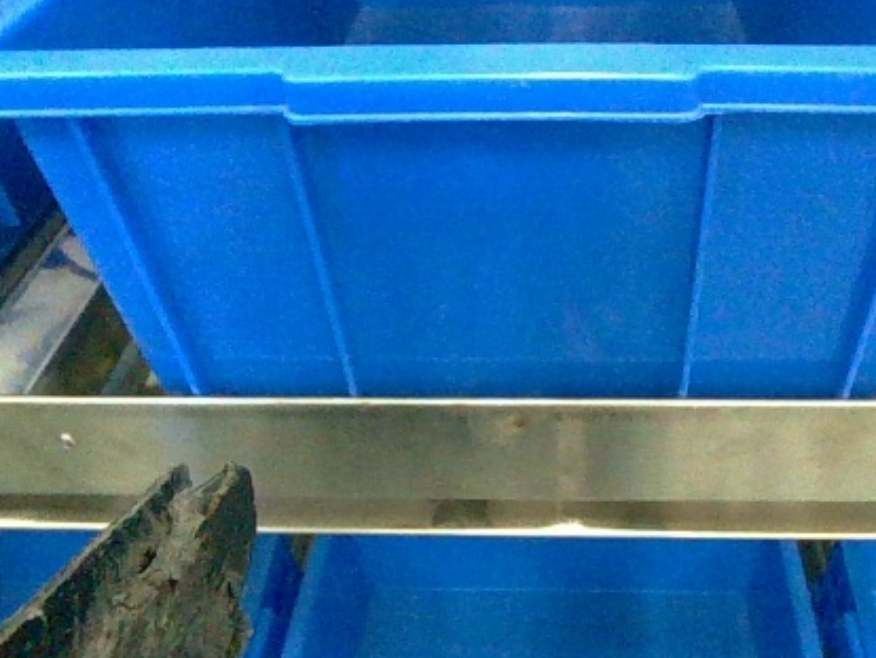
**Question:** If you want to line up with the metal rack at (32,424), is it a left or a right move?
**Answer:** Left.

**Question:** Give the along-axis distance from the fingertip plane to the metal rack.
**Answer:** Estimated 18.5 centimetres.

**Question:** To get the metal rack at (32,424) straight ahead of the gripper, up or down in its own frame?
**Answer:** The gripper should go down.

